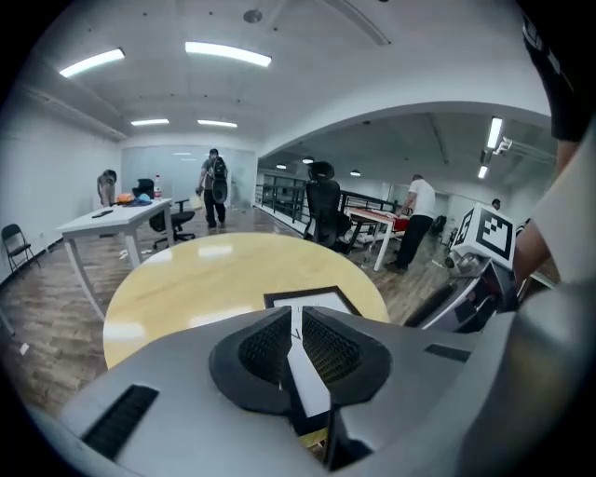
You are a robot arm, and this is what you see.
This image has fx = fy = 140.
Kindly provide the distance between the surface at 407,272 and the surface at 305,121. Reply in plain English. distance from the surface at 407,272 to the surface at 305,121 is roughly 11.8 feet
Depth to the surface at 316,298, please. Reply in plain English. In camera coordinates, the surface at 316,298 has a depth of 0.9 feet.
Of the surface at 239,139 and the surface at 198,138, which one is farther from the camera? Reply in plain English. Ranking the surface at 198,138 and the surface at 239,139 by depth, the farther comes out as the surface at 239,139.
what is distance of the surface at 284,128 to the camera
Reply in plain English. The surface at 284,128 lies at roughly 11.3 feet from the camera.
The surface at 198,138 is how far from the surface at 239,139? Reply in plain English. Going straight from the surface at 239,139 to the surface at 198,138 covers 5.3 feet.
